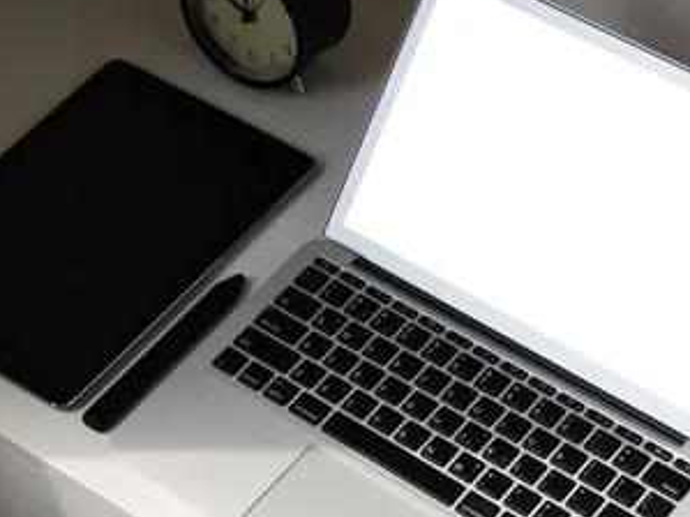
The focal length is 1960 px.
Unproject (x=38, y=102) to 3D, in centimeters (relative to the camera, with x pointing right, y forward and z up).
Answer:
(-20, 128, 10)

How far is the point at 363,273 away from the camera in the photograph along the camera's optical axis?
3.80 feet

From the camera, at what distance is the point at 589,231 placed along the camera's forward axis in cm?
109

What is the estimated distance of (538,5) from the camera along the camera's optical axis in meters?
1.08

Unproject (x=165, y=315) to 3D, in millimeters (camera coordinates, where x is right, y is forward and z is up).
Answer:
(-106, 1153, -33)

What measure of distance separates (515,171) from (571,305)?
83 mm

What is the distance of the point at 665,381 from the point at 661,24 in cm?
28

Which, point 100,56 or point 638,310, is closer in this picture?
point 638,310

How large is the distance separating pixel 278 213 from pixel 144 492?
216mm

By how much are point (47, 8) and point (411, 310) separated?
0.37m

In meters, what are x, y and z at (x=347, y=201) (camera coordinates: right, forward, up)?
(0.00, 1.16, 0.03)

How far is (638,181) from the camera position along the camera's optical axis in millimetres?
1074

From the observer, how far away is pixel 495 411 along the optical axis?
3.57ft

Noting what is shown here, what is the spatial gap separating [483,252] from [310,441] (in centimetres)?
15

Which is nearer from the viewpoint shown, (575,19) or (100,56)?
(575,19)

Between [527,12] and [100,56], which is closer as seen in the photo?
[527,12]

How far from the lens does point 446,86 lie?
1.13 meters

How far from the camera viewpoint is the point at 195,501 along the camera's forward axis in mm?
1061

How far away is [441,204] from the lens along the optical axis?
113cm

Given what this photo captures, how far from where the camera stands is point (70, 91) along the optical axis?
1281 millimetres

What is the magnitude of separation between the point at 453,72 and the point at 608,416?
0.71 feet
